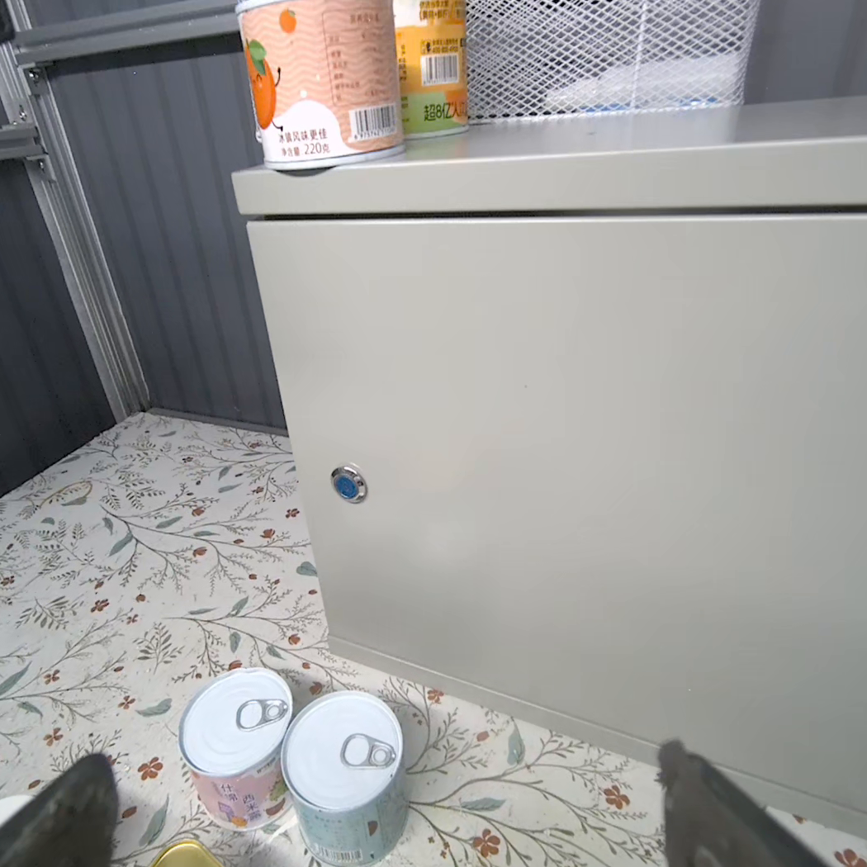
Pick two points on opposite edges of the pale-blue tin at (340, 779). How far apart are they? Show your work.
True span ~ 7.0 cm
Opposite edges: (285, 781), (404, 778)
Span in the image = sqrt((404 - 285)**2 + (781 - 778)**2) = 119 px
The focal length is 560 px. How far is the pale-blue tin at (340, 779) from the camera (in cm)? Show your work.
Depth = focal length * true span / span in the image = 560 * 7.0 / 119 = 32.9 cm
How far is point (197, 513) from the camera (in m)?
0.663
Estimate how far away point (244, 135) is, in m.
0.647
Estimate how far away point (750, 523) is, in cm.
26.5
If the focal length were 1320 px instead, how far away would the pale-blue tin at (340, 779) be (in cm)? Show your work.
Depth = focal length * true span / span in the image = 1320 * 7.0 / 119 = 77.6 cm
